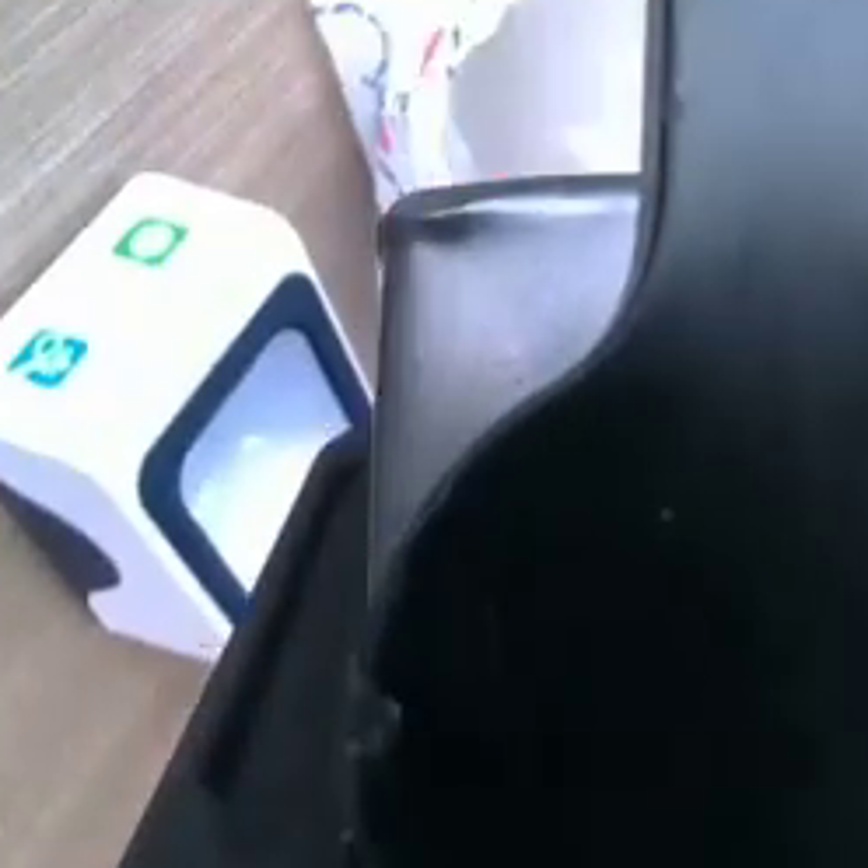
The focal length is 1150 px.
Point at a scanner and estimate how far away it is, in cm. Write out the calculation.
Position in the image: (183, 400)
Edge pixels: (69, 526), (309, 267)
Size in pixels = sqrt((309 - 69)**2 + (526 - 267)**2) = 353 px
True size ~ 9.7 cm
Depth = focal length * true size / size in pixels = 1150 * 9.7 / 353 = 31.6 cm
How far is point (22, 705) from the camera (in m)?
0.36
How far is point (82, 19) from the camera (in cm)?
30.1
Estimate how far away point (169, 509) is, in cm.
29.9
